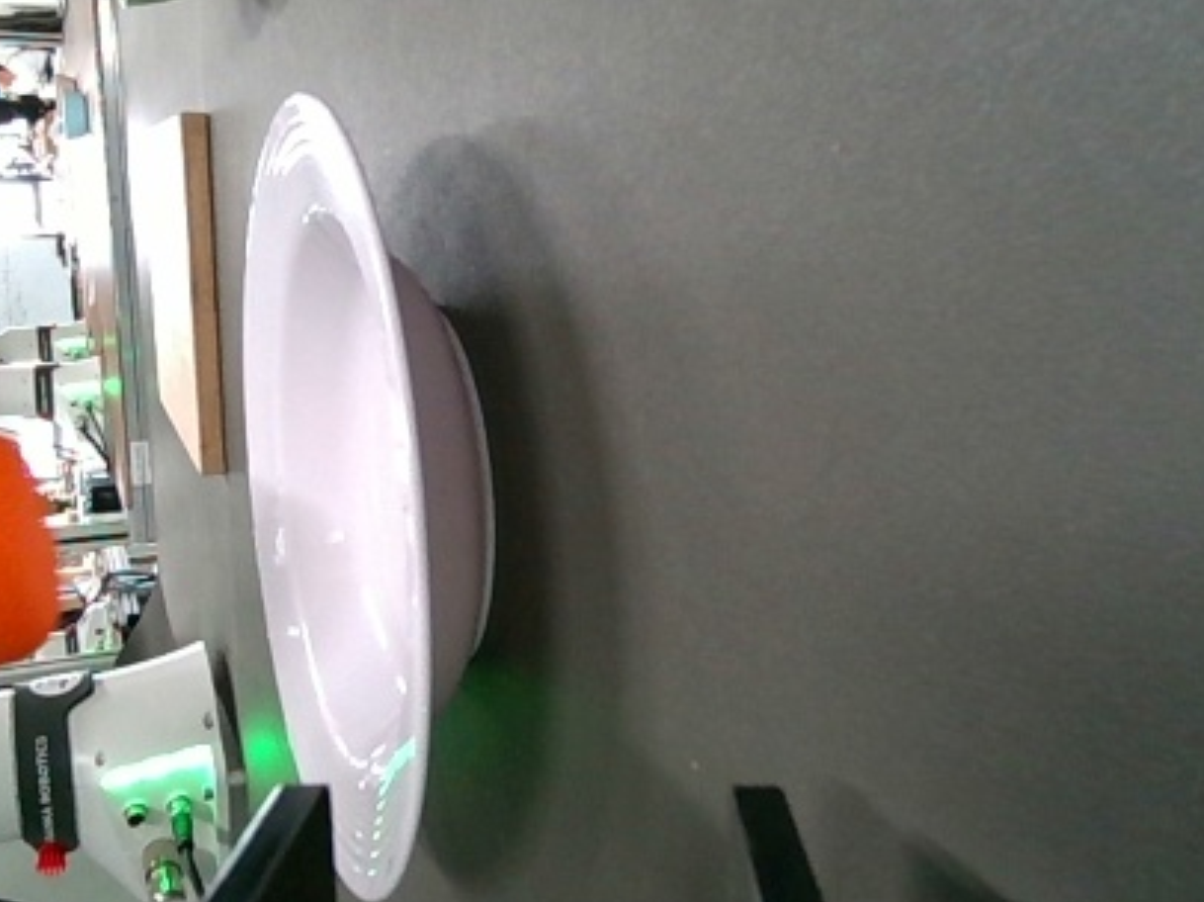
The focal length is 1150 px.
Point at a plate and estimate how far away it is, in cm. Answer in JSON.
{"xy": [369, 464], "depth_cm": 36.4}
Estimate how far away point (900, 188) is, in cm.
14.5
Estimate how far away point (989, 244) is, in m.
0.13
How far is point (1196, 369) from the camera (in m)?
0.11
